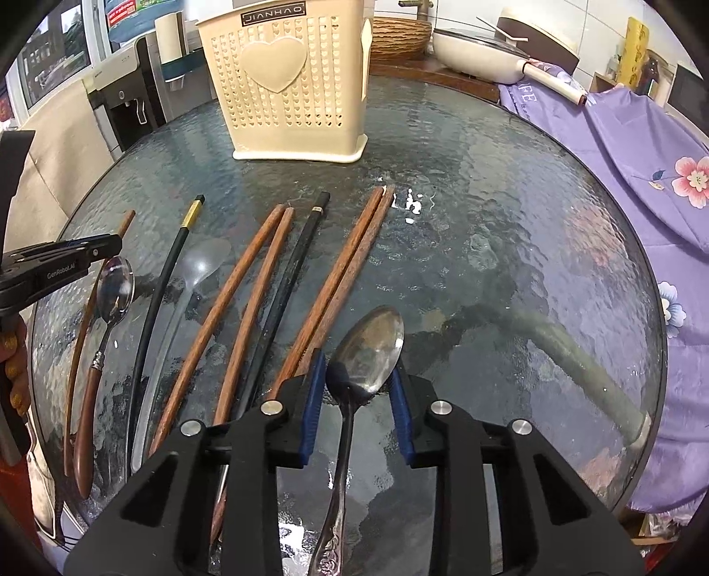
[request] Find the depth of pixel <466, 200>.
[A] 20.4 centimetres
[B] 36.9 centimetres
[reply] A
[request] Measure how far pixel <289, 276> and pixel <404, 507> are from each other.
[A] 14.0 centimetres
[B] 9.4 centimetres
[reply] A
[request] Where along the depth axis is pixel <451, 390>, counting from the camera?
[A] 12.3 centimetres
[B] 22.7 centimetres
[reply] A
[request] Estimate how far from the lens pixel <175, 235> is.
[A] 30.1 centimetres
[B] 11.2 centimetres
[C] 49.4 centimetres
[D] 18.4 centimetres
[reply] D
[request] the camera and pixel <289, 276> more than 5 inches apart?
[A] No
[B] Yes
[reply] B
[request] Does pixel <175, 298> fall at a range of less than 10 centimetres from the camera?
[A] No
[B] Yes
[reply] A
